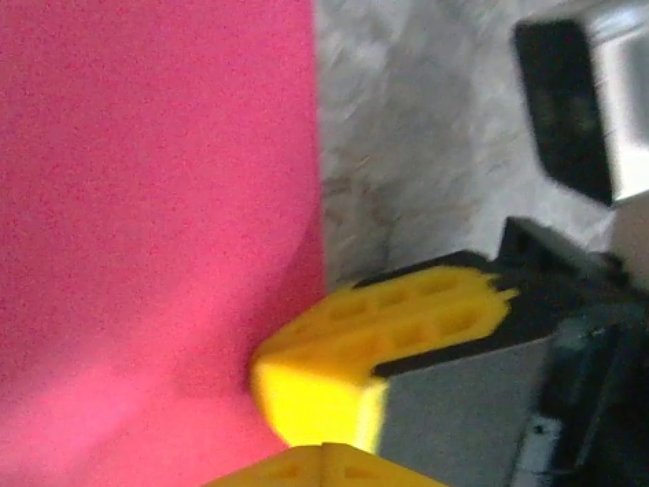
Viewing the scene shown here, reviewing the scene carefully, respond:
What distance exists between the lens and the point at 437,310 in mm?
128

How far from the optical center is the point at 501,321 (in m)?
0.118

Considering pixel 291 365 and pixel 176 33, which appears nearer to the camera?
pixel 176 33

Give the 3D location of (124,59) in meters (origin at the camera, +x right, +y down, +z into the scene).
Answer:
(-0.034, -0.031, 0.091)

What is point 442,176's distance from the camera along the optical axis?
7.21 inches

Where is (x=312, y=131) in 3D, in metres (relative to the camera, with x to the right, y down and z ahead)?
(-0.003, -0.027, 0.130)

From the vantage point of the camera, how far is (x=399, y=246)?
175 mm

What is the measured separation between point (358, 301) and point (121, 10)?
0.089m

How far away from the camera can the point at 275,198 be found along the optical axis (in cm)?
12.7

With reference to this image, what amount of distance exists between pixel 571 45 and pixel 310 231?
0.233ft

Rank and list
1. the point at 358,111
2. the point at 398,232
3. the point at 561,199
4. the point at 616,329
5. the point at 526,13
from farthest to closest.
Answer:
the point at 561,199, the point at 526,13, the point at 398,232, the point at 358,111, the point at 616,329

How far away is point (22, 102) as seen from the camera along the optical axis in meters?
0.081

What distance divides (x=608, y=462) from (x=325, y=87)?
0.106m

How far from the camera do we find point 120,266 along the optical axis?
0.330 ft

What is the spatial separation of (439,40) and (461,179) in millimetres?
52

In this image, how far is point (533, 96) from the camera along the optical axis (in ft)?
0.452

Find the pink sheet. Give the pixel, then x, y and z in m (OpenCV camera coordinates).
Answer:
(99, 218), at (-0.040, -0.004, 0.095)

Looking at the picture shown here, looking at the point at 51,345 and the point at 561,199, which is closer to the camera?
the point at 51,345
